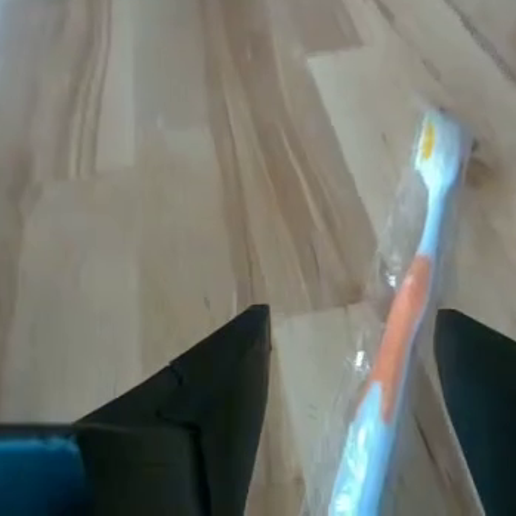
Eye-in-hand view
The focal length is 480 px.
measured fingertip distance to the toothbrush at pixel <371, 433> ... 5 cm
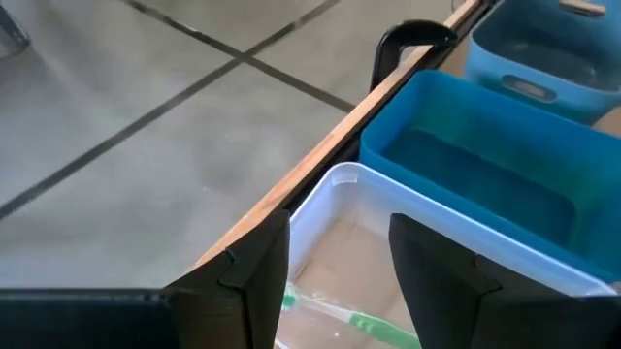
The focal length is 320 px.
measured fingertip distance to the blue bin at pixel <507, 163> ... 25 cm
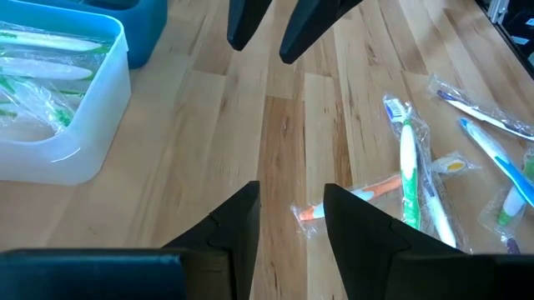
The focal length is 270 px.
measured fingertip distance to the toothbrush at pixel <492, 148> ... 30 cm
